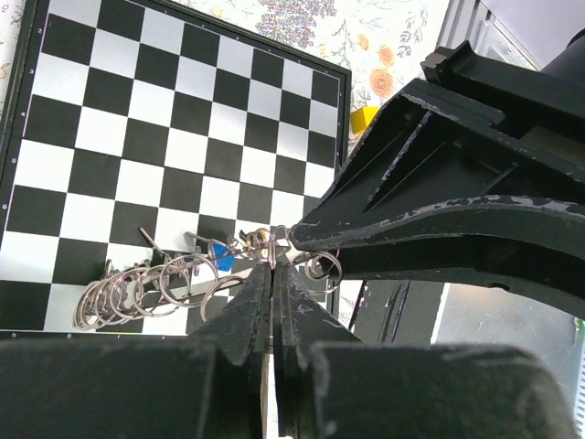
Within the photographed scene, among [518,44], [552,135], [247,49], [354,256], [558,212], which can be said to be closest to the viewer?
[558,212]

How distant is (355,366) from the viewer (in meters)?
0.032

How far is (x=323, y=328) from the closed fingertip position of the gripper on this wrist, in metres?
0.066

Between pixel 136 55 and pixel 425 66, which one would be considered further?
pixel 136 55

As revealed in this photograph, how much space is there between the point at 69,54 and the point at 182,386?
1.200ft

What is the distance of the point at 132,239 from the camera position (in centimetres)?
32.2

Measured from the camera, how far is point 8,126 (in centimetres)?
28.8

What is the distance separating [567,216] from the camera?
100 mm

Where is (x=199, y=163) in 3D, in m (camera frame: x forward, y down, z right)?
(0.358, -0.051, -0.085)

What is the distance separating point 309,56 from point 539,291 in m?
0.363

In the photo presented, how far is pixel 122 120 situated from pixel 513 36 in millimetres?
656

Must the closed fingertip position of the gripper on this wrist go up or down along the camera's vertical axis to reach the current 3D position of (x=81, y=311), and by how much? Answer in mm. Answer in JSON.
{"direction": "down", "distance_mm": 48}

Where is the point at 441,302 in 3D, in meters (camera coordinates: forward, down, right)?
(0.510, 0.107, 0.192)

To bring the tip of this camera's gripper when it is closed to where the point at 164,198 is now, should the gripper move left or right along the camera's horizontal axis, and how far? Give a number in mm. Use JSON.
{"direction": "left", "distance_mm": 106}

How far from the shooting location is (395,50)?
529 millimetres

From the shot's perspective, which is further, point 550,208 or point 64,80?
point 64,80

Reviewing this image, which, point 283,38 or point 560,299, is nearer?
point 560,299

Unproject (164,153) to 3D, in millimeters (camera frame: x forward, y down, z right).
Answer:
(344, -58, -113)

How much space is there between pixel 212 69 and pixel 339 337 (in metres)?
0.351

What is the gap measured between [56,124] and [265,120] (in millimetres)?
186

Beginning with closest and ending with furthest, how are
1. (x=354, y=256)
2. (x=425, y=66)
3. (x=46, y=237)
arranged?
(x=425, y=66) → (x=354, y=256) → (x=46, y=237)

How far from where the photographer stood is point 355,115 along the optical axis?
467 mm

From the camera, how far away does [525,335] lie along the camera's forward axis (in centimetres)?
58.8

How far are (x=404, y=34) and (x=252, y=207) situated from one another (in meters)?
0.349

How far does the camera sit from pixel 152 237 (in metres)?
0.331

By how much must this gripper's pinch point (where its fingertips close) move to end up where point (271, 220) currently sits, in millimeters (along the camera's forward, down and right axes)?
(238, -19, -16)

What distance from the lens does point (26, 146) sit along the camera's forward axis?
294 millimetres
